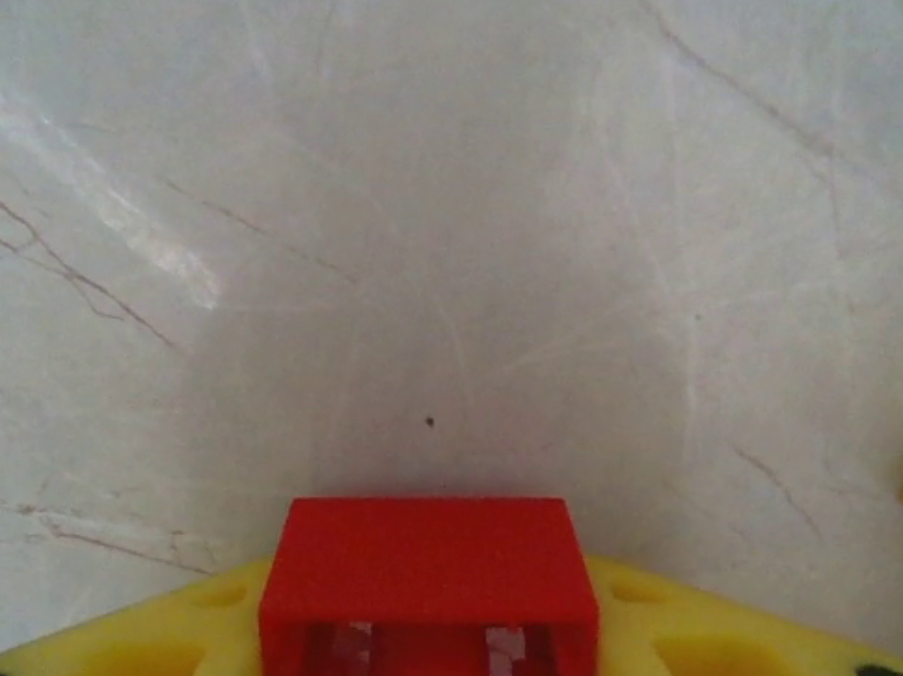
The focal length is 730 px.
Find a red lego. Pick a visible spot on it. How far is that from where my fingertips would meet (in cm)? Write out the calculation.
Where the fingertips would meet: at (427, 595), depth ≈ 9.3 cm
Red lego: at (431, 624), depth ≈ 6.9 cm
Ahead = object depth − fingertip depth = 6.9 − 9.3 = -2.4 cm
Right of the fingertips ≈ 0.0 cm
Down from the fingertips ≈ -0.6 cm
Straight-line distance = √(ahead² + right² + down²) = √((-2.4)² + 0.0² + (-0.6)²) = 2.5 cm
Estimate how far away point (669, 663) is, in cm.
6.9
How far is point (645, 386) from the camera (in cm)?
8.6
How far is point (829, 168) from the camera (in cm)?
7.8
